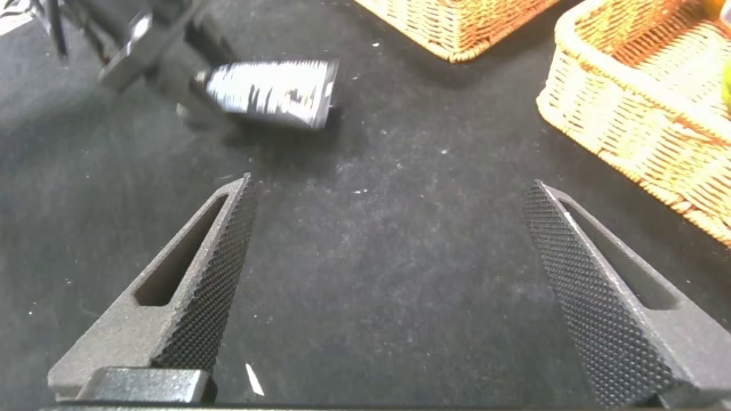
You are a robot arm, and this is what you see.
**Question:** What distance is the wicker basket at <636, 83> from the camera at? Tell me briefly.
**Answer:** I'd say 20.8 cm.

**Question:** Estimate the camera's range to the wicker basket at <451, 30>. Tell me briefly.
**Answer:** Roughly 31.9 cm from the viewpoint.

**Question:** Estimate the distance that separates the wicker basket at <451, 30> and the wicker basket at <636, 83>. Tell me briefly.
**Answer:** The distance is about 16.0 cm.

